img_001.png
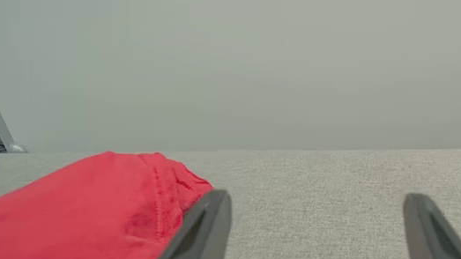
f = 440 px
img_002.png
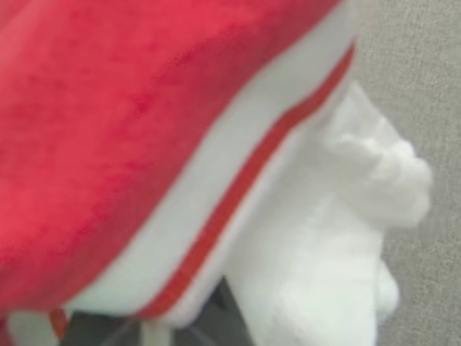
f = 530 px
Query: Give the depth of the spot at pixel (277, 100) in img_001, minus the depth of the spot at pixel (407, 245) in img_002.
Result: 0.385 meters
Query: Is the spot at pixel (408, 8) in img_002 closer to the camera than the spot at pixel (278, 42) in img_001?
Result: yes
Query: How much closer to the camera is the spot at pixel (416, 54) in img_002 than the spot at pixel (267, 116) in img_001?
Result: 0.342 meters
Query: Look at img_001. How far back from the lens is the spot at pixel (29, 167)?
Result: roughly 0.490 meters
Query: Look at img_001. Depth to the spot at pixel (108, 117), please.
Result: roughly 0.785 meters
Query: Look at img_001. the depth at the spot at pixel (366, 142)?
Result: roughly 0.646 meters
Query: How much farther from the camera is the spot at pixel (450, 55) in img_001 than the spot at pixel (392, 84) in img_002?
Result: 0.220 meters
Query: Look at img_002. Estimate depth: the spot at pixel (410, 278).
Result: roughly 0.271 meters
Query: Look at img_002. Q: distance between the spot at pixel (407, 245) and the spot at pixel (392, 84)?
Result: roughly 0.101 meters
